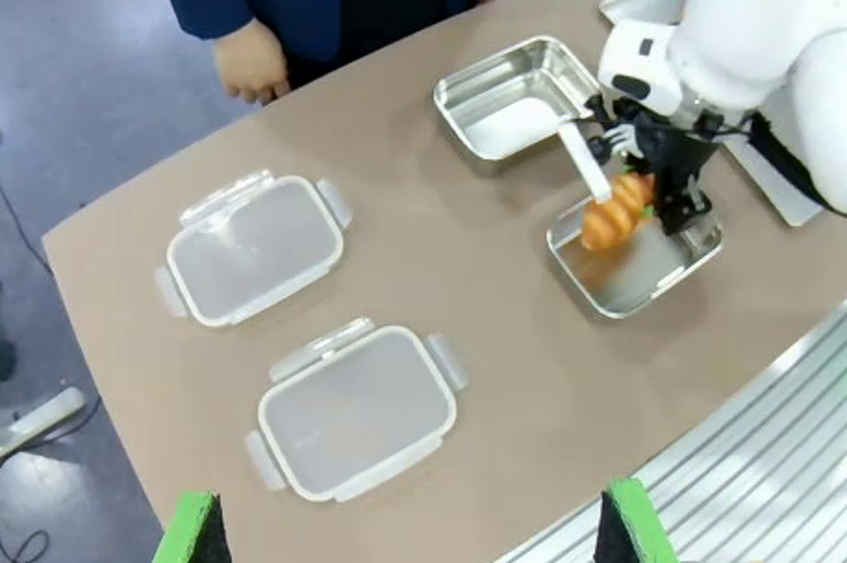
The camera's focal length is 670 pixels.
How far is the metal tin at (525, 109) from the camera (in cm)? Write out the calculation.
Physical size ≈ 12.0 cm
Edge pixels: (493, 55), (543, 140)
Size in the image = √((543 − 493)² + (140 − 55)²) = 99 px
Depth = focal length × physical size ÷ size in the image = 670 × 12.0 ÷ 99 = 81.2 cm
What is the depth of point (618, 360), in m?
0.70
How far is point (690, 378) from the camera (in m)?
0.69
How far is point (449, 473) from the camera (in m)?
0.67
